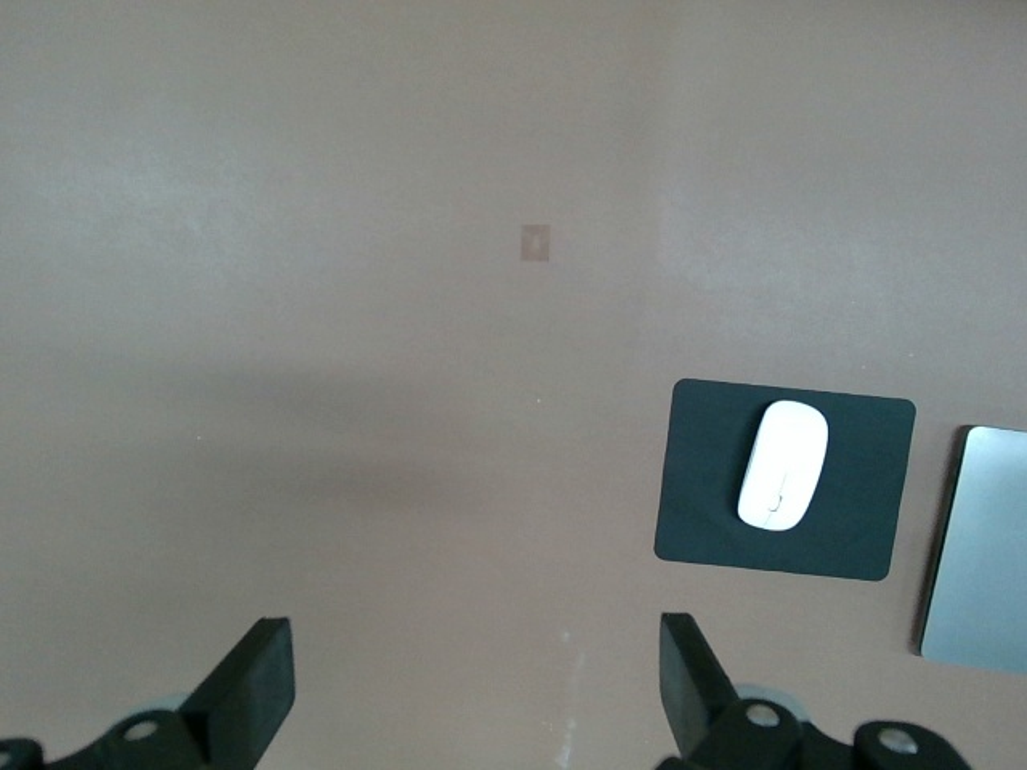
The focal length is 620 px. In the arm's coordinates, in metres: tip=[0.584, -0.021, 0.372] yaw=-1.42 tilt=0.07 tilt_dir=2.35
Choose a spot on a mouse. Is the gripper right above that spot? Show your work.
Mouse: at (790, 448)
Going straight down, the gripper lands at: (531, 407)
Error right in the image ≈ 0.216 m
Error up in the image ≈ -0.033 m
Image right, in the arm's axes = (cos(yaw), sin(yaw)) = (cos(-1.42), sin(-1.42)) = (0.150, -0.989)
Image up, in the arm's axes = (-sin(yaw), cos(yaw)) = (0.989, 0.150)
Move = error right × image right + error up × image up = 0.216 × (0.150, -0.989) + (-0.033) × (0.989, 0.150) = (0.000, -0.219) m
Target = tip + move = (0.584, -0.021) + (0.000, -0.219) = (0.584, -0.240) m
Length of the move = √(0.000² + (-0.219)²) = 0.219 m
Lined up (within 0.02 m)? 0.219 ≥ 0.02, so no
